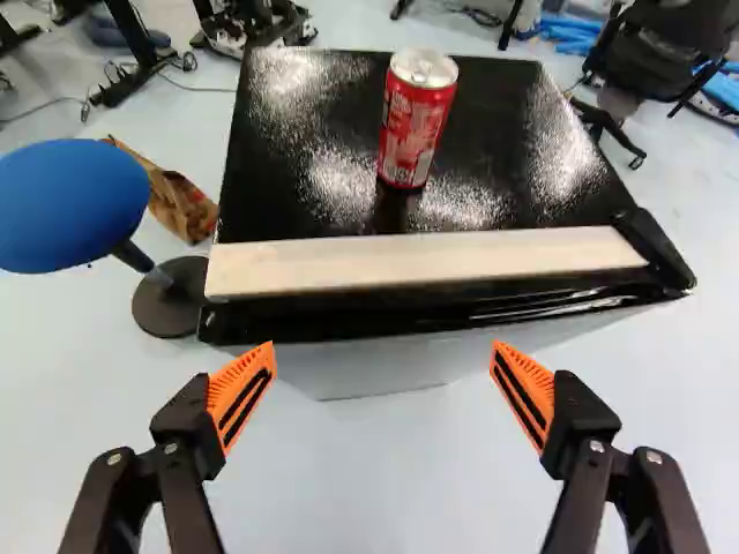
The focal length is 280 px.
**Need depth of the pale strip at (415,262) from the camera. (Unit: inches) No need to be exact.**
10 inches.

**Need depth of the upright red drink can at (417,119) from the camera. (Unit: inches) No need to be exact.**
9 inches.

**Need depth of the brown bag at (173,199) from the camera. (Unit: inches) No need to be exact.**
37 inches.

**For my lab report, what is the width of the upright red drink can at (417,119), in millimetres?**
57 millimetres.

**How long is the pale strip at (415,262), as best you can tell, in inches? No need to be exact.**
17 inches.

